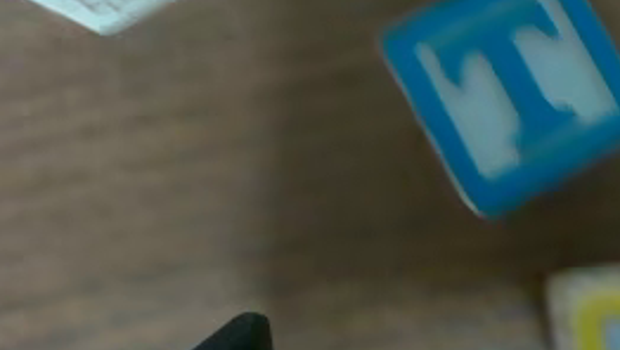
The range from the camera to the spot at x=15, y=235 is 0.149m.
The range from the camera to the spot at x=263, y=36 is 0.143m.
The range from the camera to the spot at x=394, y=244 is 0.137m.
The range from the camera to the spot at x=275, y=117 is 0.142m.
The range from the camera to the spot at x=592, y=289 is 0.103m.
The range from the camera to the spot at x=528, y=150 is 0.106m.
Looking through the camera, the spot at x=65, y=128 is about 0.148m away.
